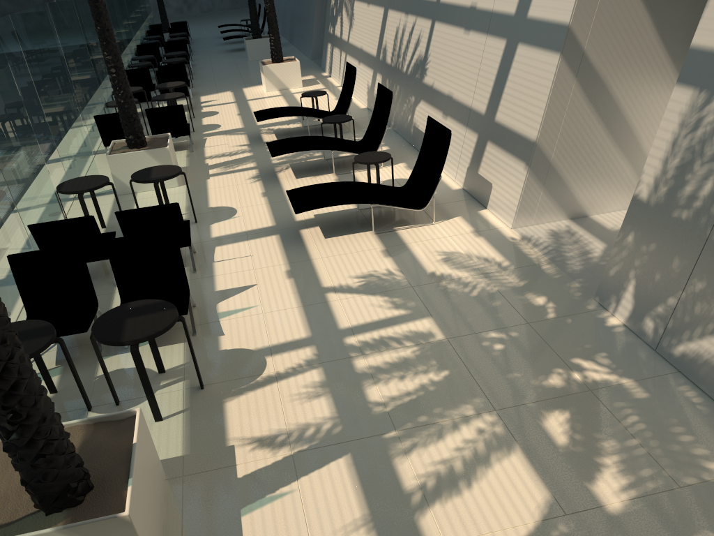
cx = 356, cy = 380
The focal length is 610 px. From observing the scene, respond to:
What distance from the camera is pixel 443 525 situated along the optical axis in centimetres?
394

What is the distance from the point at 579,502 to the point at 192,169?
949 centimetres

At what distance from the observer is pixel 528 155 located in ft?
23.9

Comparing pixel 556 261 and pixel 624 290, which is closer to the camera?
pixel 624 290

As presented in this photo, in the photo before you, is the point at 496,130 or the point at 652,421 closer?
the point at 652,421

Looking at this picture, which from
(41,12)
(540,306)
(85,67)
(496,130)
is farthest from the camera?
(85,67)

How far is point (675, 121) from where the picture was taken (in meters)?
5.06

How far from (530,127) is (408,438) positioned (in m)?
4.62

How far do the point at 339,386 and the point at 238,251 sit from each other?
3.37m

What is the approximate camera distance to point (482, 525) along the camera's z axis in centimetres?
392

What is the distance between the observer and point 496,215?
317 inches

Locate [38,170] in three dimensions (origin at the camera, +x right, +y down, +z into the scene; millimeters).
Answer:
(-3794, -2508, 7246)

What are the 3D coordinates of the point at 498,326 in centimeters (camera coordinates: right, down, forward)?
(136, -53, 586)

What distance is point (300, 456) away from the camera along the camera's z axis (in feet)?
15.0

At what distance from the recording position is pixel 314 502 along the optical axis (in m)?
4.19

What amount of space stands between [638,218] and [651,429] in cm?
211

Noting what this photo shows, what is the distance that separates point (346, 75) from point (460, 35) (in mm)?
3880

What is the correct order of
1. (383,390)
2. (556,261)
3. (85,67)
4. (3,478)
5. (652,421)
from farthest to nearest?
(85,67)
(556,261)
(383,390)
(652,421)
(3,478)

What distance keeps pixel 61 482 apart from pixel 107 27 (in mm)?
8496

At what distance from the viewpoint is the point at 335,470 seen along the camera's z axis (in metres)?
4.43

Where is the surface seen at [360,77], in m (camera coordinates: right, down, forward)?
(0.07, -7.22, 14.47)

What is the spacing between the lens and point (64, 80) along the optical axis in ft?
30.2

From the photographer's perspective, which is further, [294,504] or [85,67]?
[85,67]
